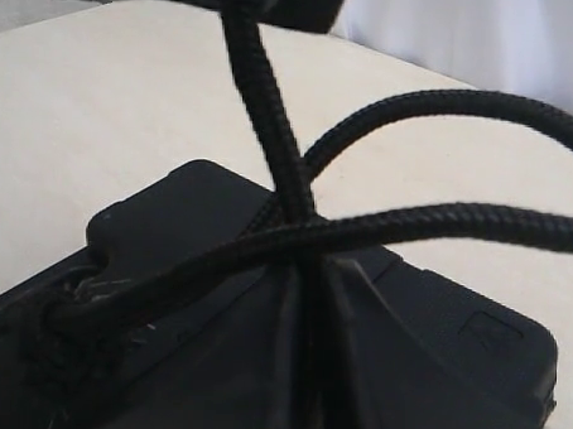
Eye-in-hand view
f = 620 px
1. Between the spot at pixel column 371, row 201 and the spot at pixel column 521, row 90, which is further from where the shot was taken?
The spot at pixel column 521, row 90
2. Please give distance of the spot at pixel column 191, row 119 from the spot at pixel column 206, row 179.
Roughly 7.5 inches
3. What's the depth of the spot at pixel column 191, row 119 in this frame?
Roughly 20.2 inches
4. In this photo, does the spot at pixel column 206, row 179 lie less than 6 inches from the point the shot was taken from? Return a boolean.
False
